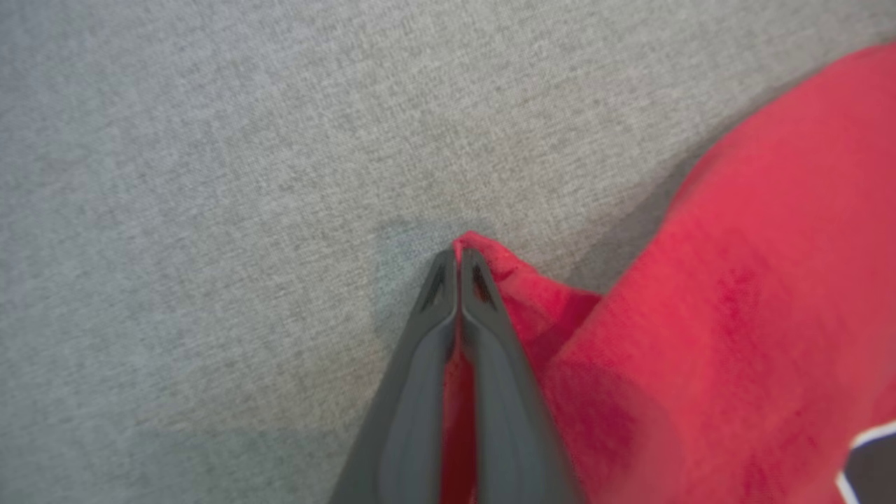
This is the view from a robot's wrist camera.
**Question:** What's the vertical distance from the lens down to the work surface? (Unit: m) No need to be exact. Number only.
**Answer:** 0.09

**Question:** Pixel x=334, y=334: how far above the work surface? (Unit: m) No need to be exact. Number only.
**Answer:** 0.00

